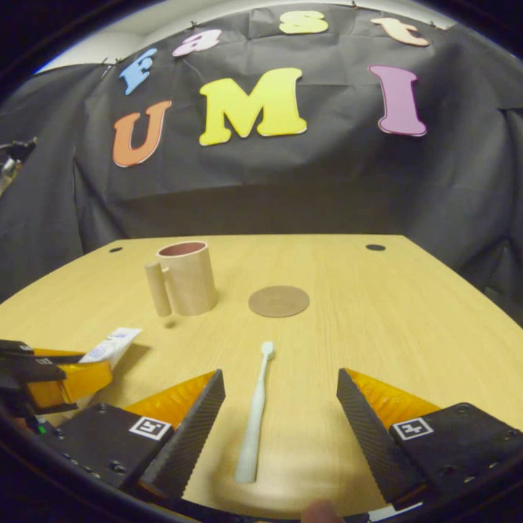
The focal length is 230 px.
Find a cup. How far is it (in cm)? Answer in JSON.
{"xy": [184, 280], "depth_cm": 29.6}
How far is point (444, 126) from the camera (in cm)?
45.6
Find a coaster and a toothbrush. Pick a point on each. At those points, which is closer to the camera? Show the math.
Coaster: at (279, 301), depth: about 35.1 cm
Toothbrush: at (256, 413), depth: about 15.7 cm
Comparison: 15.7 < 35.1
Closer to the camera: toothbrush
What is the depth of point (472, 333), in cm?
22.5
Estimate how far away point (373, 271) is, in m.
0.45
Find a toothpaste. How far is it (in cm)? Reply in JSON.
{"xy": [111, 347], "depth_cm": 18.8}
